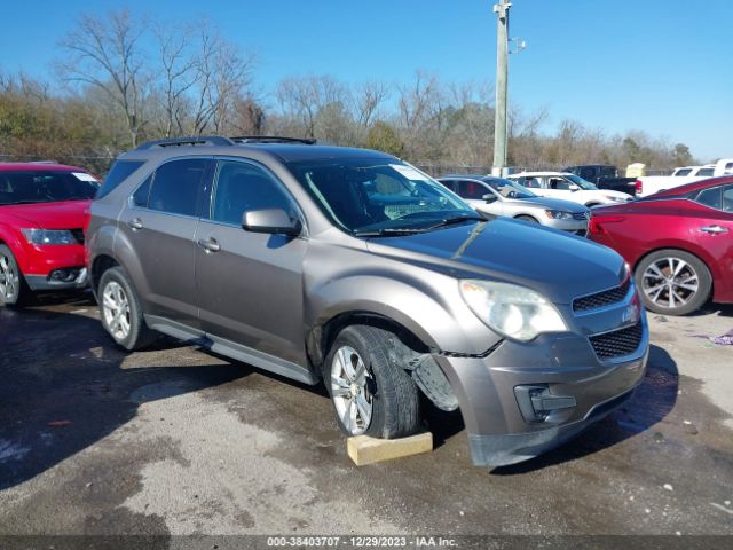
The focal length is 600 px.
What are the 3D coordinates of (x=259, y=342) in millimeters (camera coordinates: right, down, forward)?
(-719, 450, 4059)

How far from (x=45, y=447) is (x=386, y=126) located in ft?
137

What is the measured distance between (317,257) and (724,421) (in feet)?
9.30

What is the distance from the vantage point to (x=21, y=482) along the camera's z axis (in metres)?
3.26

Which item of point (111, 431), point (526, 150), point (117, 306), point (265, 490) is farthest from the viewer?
point (526, 150)

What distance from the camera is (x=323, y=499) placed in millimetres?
3062

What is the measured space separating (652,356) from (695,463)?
77.3 inches

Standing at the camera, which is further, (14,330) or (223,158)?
(14,330)

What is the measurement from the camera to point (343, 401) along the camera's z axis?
3662 millimetres

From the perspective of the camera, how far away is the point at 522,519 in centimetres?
286

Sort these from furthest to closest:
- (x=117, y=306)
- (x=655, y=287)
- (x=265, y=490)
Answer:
1. (x=655, y=287)
2. (x=117, y=306)
3. (x=265, y=490)

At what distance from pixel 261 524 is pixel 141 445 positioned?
47.3 inches

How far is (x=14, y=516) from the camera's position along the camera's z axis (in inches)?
116

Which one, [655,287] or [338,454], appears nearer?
[338,454]

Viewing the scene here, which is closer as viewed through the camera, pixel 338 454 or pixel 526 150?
pixel 338 454

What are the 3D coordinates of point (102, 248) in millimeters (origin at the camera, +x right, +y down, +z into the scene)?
(-2342, -239, 5363)

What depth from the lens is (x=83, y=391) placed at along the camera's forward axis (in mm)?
4562

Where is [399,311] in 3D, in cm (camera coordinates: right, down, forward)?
(17, 19, 312)

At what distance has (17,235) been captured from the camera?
6844 mm

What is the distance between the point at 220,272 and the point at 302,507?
183cm

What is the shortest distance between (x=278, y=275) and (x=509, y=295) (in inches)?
59.3

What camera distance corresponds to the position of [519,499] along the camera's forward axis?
9.96 ft

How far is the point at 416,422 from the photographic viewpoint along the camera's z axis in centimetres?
342
